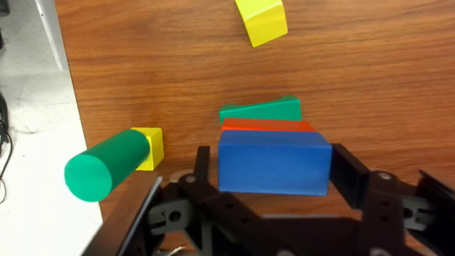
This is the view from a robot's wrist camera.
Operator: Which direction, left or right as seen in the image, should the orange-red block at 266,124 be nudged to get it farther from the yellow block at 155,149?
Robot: Right
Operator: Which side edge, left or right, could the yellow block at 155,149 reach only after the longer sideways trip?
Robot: Right
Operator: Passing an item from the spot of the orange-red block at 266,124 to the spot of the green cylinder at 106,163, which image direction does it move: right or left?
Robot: Left
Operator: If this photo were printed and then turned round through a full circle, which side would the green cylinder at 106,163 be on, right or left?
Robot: Left
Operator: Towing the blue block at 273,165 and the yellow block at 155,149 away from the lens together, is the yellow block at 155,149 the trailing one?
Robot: No
